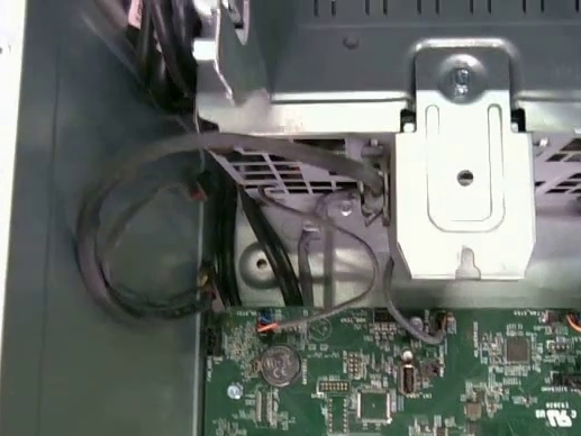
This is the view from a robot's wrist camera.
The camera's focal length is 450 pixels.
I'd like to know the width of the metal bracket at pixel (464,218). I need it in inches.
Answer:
Around 1.9in
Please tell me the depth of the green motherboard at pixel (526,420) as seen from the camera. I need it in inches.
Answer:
Around 8.9in
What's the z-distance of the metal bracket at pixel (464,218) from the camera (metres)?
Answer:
Around 0.152m
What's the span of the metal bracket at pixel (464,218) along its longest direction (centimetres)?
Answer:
Around 8.2cm
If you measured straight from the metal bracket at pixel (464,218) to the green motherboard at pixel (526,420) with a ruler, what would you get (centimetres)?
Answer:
Around 13.1cm
